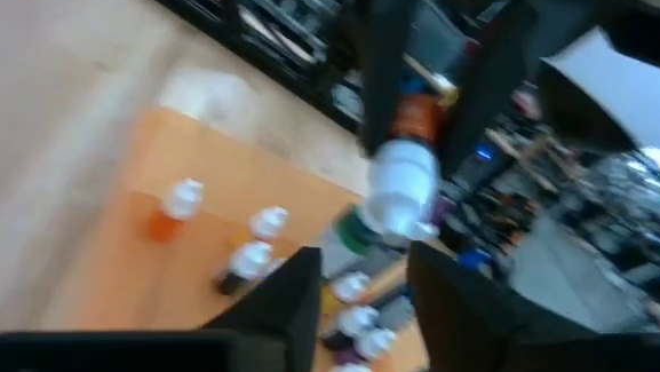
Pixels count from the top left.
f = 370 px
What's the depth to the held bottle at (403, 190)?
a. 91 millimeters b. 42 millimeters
a
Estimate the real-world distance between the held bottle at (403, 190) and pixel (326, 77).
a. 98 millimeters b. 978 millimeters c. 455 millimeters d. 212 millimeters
c
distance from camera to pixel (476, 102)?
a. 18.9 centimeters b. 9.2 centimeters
b
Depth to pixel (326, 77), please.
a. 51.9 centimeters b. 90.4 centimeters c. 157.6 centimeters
a
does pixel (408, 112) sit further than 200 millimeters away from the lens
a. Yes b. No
b
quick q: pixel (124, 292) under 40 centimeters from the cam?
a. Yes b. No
a
